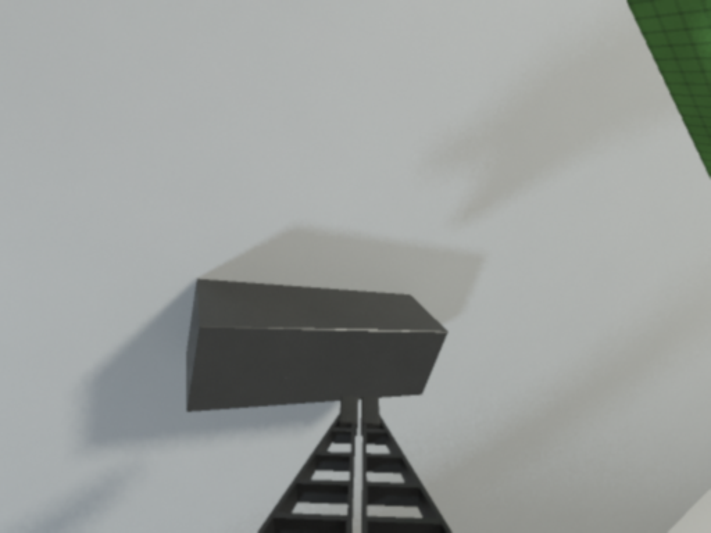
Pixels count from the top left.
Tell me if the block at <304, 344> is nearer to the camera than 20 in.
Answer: Yes.
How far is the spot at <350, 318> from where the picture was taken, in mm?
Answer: 215
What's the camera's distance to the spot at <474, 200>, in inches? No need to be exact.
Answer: 10
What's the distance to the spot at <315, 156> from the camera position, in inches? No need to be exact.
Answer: 8
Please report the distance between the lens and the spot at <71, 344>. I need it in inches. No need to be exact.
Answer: 8
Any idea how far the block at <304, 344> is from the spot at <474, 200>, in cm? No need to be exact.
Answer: 15
